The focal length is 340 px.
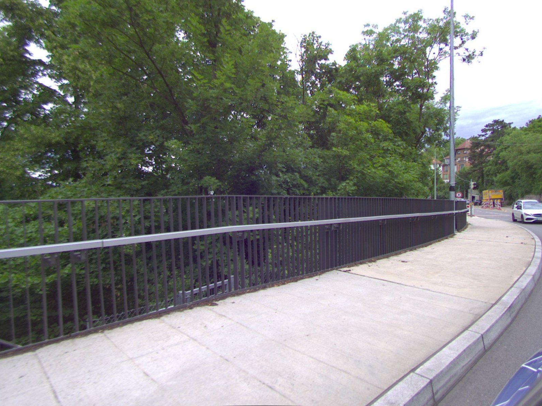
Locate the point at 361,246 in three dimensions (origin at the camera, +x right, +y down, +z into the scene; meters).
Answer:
(1.88, 0.87, 6.99)

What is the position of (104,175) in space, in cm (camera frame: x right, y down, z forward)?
(-345, -54, 689)

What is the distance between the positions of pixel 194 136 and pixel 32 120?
11.4m

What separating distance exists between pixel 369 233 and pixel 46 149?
1345 centimetres

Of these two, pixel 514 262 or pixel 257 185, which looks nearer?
pixel 514 262

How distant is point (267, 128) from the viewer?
7385 millimetres

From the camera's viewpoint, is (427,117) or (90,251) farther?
(427,117)

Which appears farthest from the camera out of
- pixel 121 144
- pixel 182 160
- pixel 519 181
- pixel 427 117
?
pixel 519 181

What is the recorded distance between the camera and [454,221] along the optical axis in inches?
511

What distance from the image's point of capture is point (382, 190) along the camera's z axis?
1104 centimetres

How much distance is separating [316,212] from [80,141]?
8381mm

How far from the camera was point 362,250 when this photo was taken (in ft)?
22.9

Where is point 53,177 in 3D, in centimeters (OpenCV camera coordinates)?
(-942, -109, 1435)

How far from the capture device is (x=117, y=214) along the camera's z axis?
637cm

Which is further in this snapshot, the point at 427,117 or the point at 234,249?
the point at 427,117

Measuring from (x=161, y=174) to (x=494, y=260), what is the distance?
7.92 m

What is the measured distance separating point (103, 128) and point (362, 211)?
5914mm

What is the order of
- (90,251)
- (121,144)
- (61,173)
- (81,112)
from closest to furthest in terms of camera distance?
(121,144)
(81,112)
(90,251)
(61,173)

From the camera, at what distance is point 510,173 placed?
70086mm

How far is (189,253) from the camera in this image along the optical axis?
8.14 metres

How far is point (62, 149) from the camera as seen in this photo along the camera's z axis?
43.1ft

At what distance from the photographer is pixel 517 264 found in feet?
23.3

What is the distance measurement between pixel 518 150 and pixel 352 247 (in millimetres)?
82421
